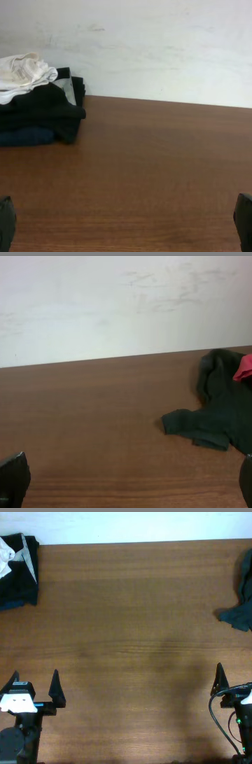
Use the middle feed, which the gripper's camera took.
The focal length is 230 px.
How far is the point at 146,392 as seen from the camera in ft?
1.511

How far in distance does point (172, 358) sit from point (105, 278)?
253mm

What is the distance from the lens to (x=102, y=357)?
0.637 metres

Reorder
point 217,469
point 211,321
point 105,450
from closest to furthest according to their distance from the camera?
point 217,469
point 105,450
point 211,321

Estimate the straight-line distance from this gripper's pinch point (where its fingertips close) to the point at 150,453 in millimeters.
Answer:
238

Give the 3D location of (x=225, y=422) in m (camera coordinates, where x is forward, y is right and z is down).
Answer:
(0.336, 0.151, 0.062)

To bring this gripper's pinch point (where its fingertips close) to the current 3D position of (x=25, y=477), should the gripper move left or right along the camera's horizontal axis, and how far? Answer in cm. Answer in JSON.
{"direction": "left", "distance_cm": 4.4}

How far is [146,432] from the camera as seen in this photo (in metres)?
0.358

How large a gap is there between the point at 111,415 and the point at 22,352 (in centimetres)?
37.7

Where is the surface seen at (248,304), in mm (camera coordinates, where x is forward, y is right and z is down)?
(548, 305, -194)

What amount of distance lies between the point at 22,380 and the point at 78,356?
15.7 cm

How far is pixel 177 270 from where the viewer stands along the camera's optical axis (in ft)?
1.705

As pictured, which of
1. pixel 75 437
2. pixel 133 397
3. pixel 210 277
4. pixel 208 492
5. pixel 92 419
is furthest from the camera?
pixel 210 277

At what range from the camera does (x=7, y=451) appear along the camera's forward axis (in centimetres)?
36.1

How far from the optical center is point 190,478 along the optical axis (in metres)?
0.278

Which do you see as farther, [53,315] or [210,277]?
[53,315]

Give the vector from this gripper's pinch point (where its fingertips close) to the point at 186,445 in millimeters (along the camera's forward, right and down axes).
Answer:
(229, 84, 57)

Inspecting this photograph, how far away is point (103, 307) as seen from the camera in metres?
0.569

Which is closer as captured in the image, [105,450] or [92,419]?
[105,450]

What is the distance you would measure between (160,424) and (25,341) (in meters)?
0.450

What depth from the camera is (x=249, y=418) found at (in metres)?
0.343

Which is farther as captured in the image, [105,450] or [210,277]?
[210,277]

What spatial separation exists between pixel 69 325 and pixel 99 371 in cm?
14.5

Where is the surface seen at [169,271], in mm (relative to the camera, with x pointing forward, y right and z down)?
(522, 100, -257)

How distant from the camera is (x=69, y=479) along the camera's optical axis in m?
0.302

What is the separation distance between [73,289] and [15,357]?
0.260 m

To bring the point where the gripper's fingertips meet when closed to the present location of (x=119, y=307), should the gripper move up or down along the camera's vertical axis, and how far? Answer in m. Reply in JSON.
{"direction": "up", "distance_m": 0.221}
